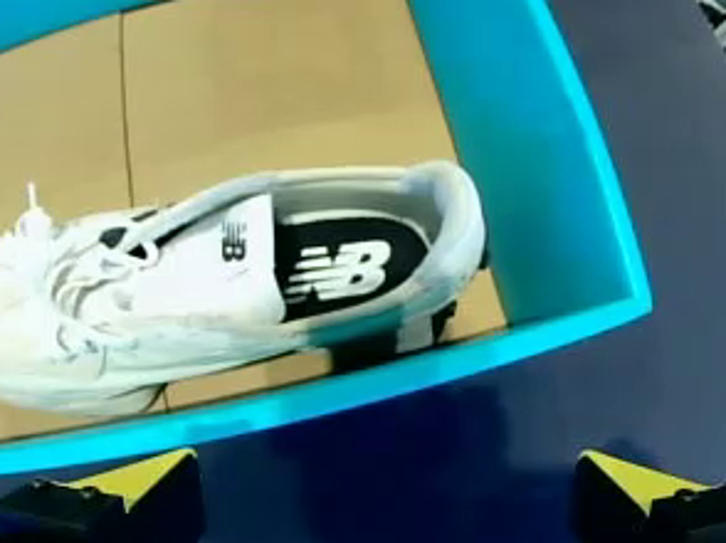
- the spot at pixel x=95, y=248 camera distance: 20.8 centimetres
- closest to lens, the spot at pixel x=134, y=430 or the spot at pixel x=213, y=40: the spot at pixel x=134, y=430
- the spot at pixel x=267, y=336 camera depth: 19.4 centimetres
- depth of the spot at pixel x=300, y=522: 28.2 centimetres
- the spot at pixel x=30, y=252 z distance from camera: 20.2 centimetres
